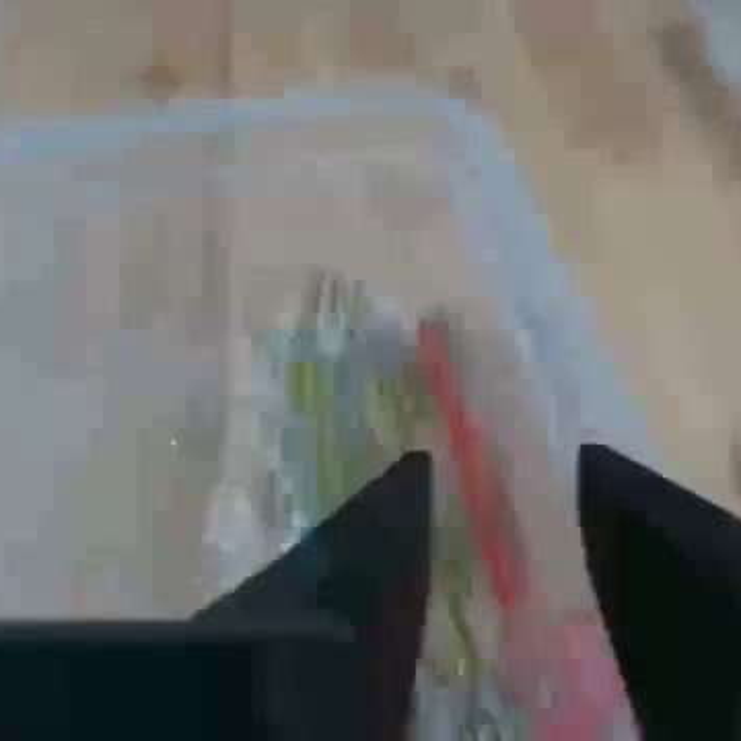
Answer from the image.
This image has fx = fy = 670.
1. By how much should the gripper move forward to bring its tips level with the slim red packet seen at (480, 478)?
3.2 inches
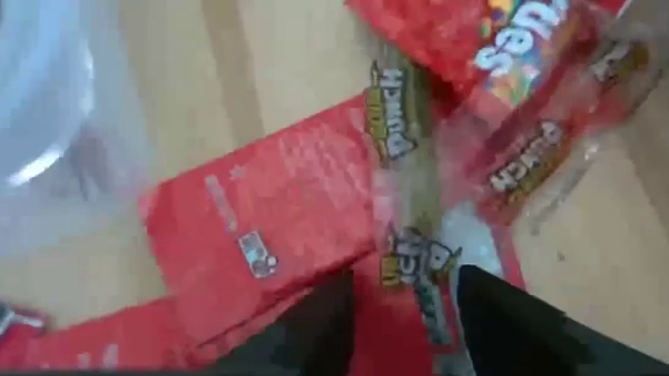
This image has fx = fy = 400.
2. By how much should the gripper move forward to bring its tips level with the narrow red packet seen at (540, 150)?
0.6 inches
